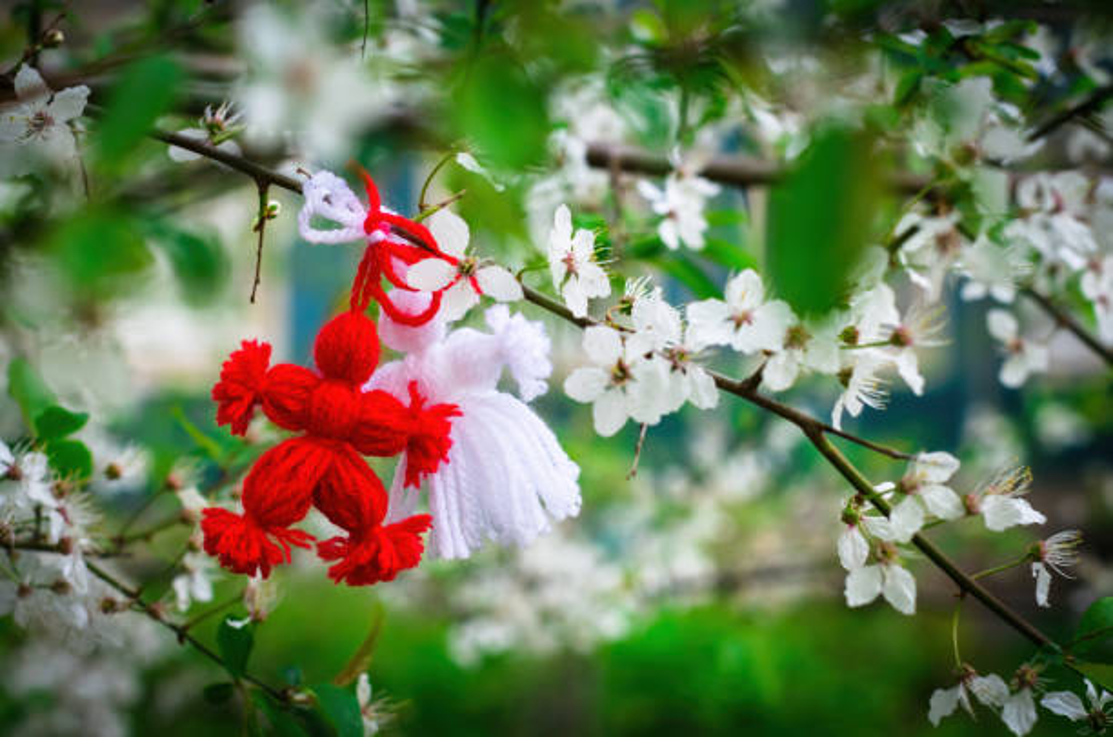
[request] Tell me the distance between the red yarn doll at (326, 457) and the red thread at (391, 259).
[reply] I get 4.4 cm.
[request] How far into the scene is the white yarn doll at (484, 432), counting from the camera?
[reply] I'd estimate 22.9 cm.
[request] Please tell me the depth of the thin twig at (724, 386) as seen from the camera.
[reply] The camera is 22.6 cm from the thin twig at (724, 386).
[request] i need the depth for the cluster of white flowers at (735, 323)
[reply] About 22.8 cm from the camera.
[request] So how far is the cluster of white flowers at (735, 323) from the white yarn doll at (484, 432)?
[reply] Just about 5.9 cm.
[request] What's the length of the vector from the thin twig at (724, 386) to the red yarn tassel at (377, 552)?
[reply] Around 8.0 cm.
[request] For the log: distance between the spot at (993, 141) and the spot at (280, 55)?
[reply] 18.0 cm or so.
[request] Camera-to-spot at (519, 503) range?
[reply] It's 22.3 cm away.
